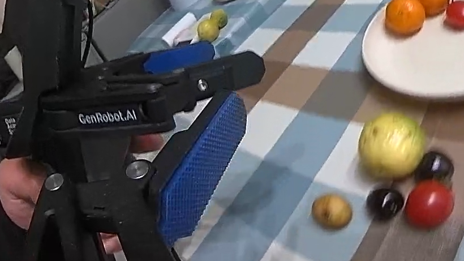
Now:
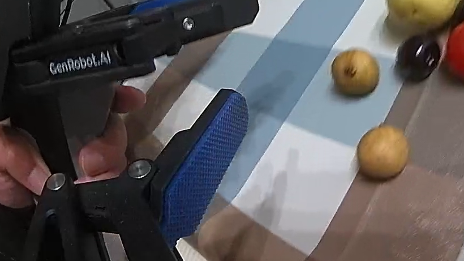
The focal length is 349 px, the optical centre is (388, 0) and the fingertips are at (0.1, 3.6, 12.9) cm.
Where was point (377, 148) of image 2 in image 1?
out of view
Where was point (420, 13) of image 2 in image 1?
[385, 172]
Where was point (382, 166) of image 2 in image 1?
out of view
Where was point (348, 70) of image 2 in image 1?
[325, 213]
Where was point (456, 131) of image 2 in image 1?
out of view
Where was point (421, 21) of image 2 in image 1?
[386, 177]
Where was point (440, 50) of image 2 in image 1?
[403, 200]
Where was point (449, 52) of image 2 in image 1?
[408, 206]
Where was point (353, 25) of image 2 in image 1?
[333, 158]
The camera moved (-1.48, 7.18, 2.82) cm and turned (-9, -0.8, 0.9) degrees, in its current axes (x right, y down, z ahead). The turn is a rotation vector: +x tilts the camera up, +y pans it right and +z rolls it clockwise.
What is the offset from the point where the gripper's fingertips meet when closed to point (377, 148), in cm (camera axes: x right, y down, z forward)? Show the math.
Same point in image 1: out of view, so can't triangulate
Depth ≈ 15.0 cm
Right of the camera ≈ -0.5 cm
Down from the camera ≈ 6.8 cm
Offset = (right, down, depth) - fingertips = (-0.5, 6.8, 15.0) - (0.1, 3.6, 12.9) = (-0.6, 3.2, 2.1) cm
Would closing now pinch that exact spot? no
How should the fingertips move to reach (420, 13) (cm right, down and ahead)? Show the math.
Same point in image 1: (385, 172)
Lens distortion: too large to triangulate
Depth ≈ 20.2 cm
Right of the camera = (x - centre x) × depth / focal length = (420 - 388) × 20.2 / 349 = 1.9 cm
Down from the camera = (y - centre y) × depth / focal length = (13 - 0) × 20.2 / 349 = 0.8 cm
Offset = (right, down, depth) - fingertips = (1.9, 0.8, 20.2) - (0.1, 3.6, 12.9) = (1.8, -2.8, 7.3) cm
Would closing now pinch that exact spot? no
